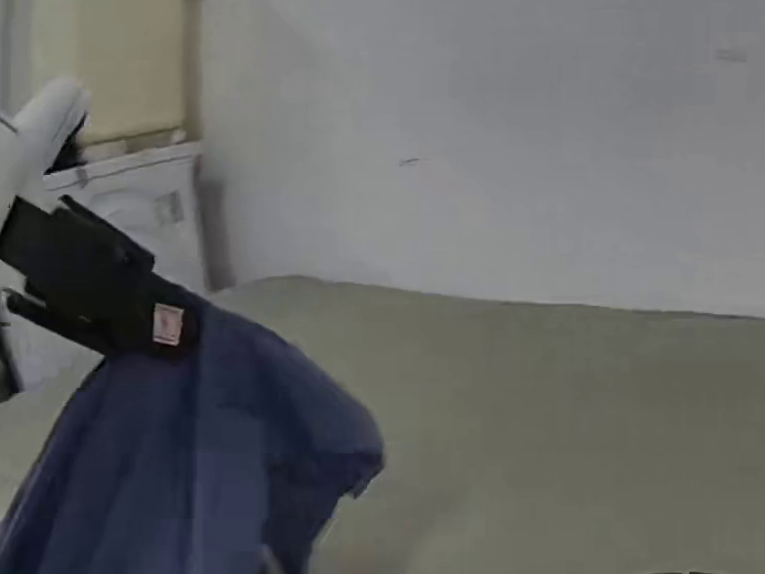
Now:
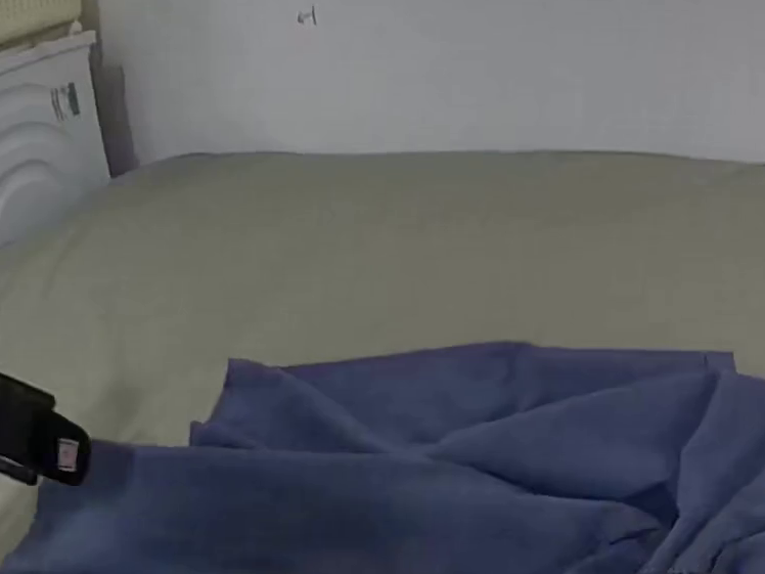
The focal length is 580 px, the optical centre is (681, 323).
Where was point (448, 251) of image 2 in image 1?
[565, 420]
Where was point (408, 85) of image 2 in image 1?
[505, 234]
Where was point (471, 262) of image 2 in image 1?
[589, 435]
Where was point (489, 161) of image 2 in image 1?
[584, 316]
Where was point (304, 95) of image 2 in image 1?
[403, 232]
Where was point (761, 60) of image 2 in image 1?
out of view
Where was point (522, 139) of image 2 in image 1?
[611, 292]
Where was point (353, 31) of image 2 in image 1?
[453, 177]
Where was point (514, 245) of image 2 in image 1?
[624, 418]
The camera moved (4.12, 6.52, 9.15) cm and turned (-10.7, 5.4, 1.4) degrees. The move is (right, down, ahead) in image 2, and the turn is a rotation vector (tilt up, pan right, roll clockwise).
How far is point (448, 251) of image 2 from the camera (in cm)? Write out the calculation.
Match in image 1: (565, 420)
Lens distortion: too large to triangulate
Depth by eye: about 54.5 cm
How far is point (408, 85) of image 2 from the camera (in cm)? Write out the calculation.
Match in image 1: (505, 234)
Lens distortion: too large to triangulate
Depth by eye: about 91.7 cm
